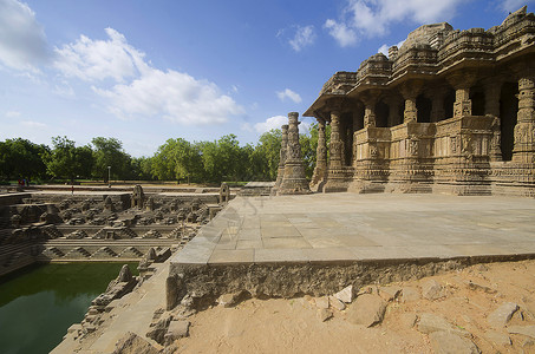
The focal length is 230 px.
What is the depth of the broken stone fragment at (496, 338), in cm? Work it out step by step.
Endpoints: (485, 335), (511, 341)
True size: about 19.4 cm
Size in the image = sqrt((511 - 485)^2 + (341 - 335)^2) = 27 px
Distance = focal length * true size / size in the image = 230 * 19.4 / 27 = 165.3 cm
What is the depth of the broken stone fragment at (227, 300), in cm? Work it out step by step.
Endpoints: (218, 299), (236, 299)
True size: about 17.9 cm
Size in the image = 236 - 218 = 18 px
Distance = focal length * true size / size in the image = 230 * 17.9 / 18 = 228.7 cm
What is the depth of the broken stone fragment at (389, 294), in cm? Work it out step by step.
Endpoints: (378, 289), (401, 289)
True size: about 22.8 cm
Size in the image = 401 - 378 = 23 px
Distance = focal length * true size / size in the image = 230 * 22.8 / 23 = 228.0 cm
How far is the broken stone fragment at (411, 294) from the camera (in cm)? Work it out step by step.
Endpoints: (401, 294), (420, 294)
True size: about 18.3 cm
Size in the image = 420 - 401 = 19 px
Distance = focal length * true size / size in the image = 230 * 18.3 / 19 = 221.5 cm
